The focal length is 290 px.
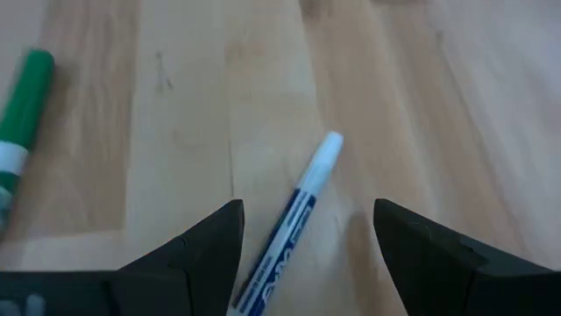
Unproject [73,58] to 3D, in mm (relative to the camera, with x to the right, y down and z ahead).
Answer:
(-101, -49, 137)

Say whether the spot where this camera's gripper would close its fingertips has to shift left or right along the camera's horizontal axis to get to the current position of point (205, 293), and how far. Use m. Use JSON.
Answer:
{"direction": "left", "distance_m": 0.029}

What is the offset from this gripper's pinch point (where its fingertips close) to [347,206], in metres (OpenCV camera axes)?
(0.018, 0.001, 0.012)

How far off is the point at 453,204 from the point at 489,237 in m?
0.019

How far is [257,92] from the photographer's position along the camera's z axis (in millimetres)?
138

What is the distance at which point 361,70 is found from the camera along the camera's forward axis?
0.486 feet

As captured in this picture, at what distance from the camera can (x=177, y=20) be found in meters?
0.151

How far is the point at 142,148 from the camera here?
12.3cm

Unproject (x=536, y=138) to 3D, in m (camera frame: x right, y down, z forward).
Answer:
(0.128, -0.011, 0.142)

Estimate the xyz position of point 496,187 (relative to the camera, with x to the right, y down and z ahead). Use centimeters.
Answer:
(9.9, 1.3, 13.0)

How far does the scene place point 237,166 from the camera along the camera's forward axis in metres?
0.124

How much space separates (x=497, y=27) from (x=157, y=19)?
0.196m

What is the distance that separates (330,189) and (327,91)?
5.0 cm

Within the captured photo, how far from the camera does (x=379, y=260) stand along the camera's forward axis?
0.374 ft

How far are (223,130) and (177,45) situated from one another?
55mm

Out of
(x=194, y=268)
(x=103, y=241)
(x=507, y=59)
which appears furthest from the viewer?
(x=507, y=59)

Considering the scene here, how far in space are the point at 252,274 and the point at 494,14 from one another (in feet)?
0.669

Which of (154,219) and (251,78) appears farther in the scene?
(251,78)

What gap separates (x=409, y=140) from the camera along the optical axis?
13.5 cm

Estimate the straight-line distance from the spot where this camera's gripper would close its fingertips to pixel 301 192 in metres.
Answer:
0.007

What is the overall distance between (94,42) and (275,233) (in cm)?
13.1

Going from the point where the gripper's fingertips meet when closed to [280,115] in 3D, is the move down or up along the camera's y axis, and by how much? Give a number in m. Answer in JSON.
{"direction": "up", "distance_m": 0.039}

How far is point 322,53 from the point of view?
15.0 cm

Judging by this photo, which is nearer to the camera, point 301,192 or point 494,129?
point 301,192

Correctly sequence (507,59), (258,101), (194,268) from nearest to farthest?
(194,268), (258,101), (507,59)

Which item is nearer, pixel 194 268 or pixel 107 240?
pixel 194 268

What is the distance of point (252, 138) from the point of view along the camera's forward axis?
129 millimetres
